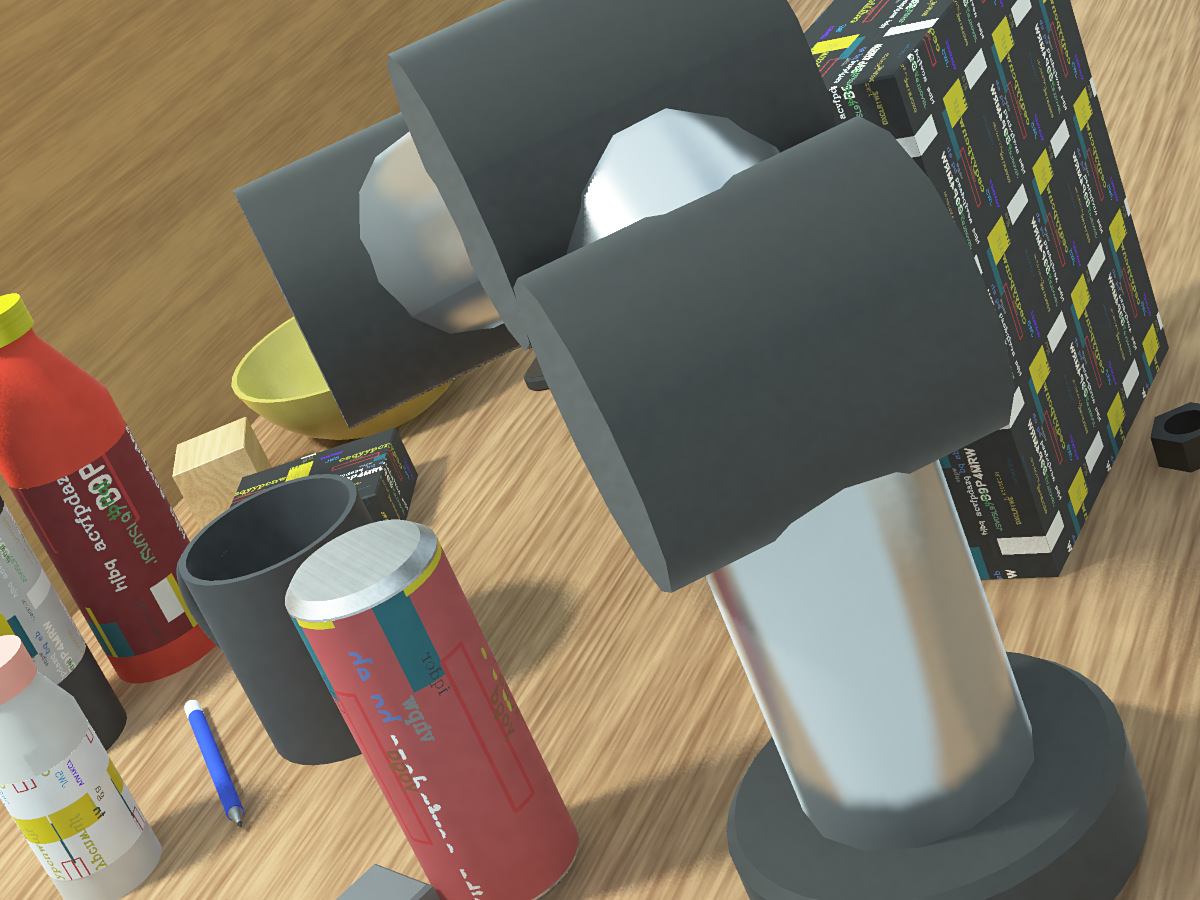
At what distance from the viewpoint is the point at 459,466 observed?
1034 millimetres

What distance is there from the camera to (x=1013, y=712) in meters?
0.61

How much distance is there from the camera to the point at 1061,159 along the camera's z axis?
30.98 inches

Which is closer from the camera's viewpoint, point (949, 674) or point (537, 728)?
point (949, 674)

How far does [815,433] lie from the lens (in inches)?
20.95

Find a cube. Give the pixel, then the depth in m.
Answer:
(217, 468), 1.056 m

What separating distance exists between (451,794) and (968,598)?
190mm

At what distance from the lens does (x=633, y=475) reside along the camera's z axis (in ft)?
1.71

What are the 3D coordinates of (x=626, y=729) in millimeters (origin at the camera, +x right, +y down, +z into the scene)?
(10, 104, 777)

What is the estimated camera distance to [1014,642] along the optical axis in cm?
73.3

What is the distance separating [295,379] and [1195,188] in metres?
0.49

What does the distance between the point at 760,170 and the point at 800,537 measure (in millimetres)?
99

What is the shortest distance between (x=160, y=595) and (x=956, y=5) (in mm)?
447

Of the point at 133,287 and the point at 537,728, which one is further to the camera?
the point at 133,287

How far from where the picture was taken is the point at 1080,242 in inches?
31.38

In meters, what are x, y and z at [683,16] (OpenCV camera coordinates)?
(0.023, -0.120, 0.579)

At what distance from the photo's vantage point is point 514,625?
2.873 ft

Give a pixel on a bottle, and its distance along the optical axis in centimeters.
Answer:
(93,504), 91.6 centimeters

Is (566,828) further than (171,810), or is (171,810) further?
(171,810)
